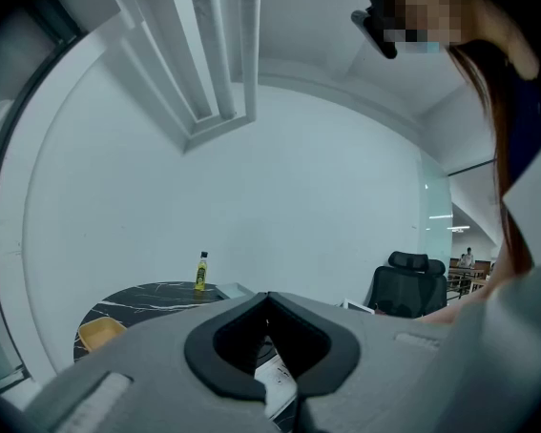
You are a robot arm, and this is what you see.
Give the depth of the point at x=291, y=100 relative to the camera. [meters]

The point at x=291, y=100 appears at a camera distance of 1.227 meters.

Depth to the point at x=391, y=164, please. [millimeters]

From where the picture was taken, the point at x=391, y=164 is about 1217 millimeters away.

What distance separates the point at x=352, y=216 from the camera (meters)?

From the lens, the point at x=352, y=216 is about 1.109 meters away.

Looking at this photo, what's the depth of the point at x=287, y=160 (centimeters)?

The estimated depth of the point at x=287, y=160 from the camera is 112.8 centimeters.

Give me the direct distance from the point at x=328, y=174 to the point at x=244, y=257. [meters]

Between the point at x=328, y=174 and the point at x=244, y=257, the distance is 0.944 meters.

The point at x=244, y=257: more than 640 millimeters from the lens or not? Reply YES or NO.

YES

